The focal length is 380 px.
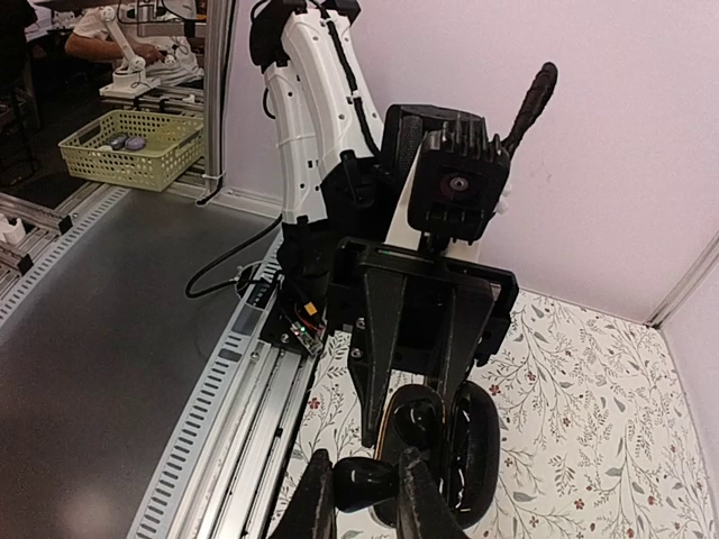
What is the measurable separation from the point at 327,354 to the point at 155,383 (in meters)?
0.226

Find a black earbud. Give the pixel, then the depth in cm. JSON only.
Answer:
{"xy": [367, 484], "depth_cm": 8.1}

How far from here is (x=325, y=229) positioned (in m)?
0.438

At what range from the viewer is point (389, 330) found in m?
0.162

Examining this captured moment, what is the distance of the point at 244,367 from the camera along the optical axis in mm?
452

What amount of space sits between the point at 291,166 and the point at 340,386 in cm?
27.4

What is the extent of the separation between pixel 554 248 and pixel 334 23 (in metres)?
0.566

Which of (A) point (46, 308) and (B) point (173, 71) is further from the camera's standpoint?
(B) point (173, 71)

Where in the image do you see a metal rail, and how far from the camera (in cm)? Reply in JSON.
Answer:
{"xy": [237, 417], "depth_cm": 40.3}

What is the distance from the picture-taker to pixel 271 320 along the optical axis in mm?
506

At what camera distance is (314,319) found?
20.23 inches

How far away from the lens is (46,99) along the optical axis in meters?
2.458

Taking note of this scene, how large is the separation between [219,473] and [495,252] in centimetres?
59.7

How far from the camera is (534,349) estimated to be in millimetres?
568

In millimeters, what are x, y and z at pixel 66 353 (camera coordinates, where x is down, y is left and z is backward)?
(114, 390, -395)

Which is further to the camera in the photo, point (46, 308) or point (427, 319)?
point (46, 308)

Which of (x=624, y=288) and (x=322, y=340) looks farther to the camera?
(x=624, y=288)

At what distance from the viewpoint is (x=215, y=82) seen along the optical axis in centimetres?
55.6

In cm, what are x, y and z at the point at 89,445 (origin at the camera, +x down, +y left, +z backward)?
(20.1, 30.7, -32.5)

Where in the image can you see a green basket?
(125,147)
